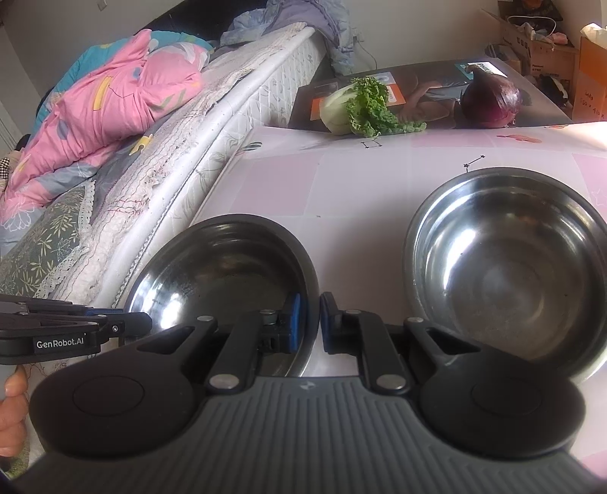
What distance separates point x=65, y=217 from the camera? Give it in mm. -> 322
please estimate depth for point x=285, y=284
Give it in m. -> 0.180
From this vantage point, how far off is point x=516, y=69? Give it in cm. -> 90.3
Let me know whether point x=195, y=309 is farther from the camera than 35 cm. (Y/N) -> N
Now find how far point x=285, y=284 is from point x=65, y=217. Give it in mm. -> 394
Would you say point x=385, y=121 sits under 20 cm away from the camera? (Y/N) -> N
